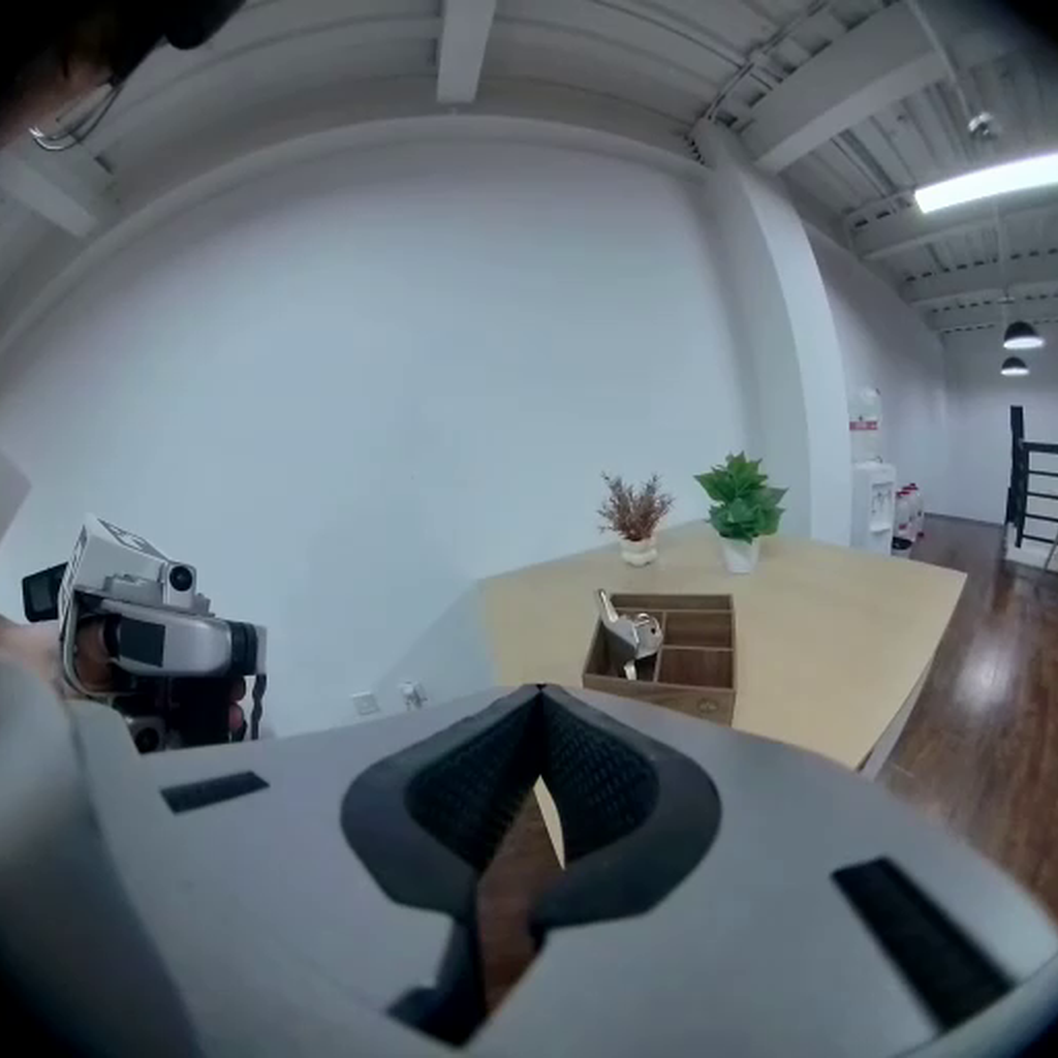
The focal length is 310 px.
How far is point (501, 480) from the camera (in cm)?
103.0
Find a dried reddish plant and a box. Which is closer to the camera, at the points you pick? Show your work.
Dried reddish plant: at (631, 513), depth ≈ 87.7 cm
Box: at (691, 674), depth ≈ 36.2 cm
Comparison: 36.2 < 87.7
Closer: box
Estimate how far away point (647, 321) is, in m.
1.091
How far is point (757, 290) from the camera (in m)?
1.090
